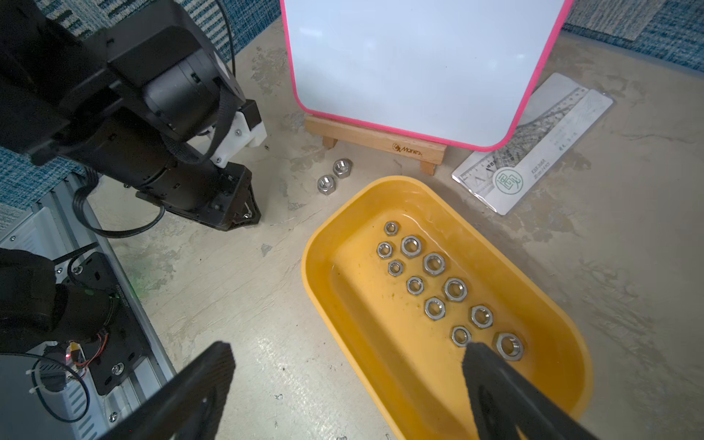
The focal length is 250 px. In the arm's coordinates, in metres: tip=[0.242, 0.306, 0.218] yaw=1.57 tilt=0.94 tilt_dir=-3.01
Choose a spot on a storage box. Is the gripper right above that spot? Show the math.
Storage box: at (312, 267)
Where the gripper would land: (380, 353)
Error right in the image ~ -0.069 m
Error up in the image ~ 0.082 m
Image right, in the arm's axes = (cos(yaw), sin(yaw)) = (cos(1.57), sin(1.57)) = (0.001, 1.000)
Image up, in the arm's axes = (-sin(yaw), cos(yaw)) = (-1.000, 0.001)
Move = error right * image right + error up * image up = -0.069 * (0.001, 1.000) + 0.082 * (-1.000, 0.001) = (-0.082, -0.069) m
Target = tip + move = (0.242, 0.306) + (-0.082, -0.069) = (0.160, 0.237) m
Length of the move = sqrt((-0.082)**2 + (-0.069)**2) = 0.107 m
Lined up (within 0.02 m)? 0.107 >= 0.02, so no
